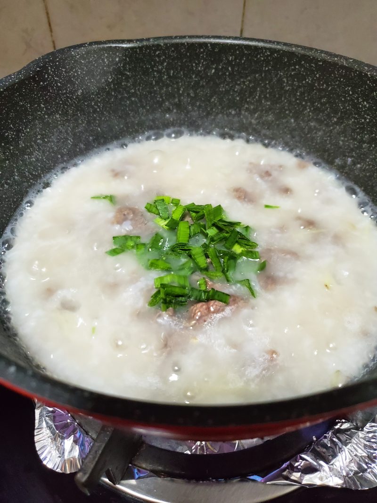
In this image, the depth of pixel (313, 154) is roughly 47.3cm.
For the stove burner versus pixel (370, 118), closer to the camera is the stove burner.
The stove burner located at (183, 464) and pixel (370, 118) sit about 26.7cm from each other.
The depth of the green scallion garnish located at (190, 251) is 37.9cm.
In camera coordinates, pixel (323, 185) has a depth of 45.3cm.
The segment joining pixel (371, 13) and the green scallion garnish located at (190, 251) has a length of 27.0cm.
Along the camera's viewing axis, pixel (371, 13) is 49.3cm out.
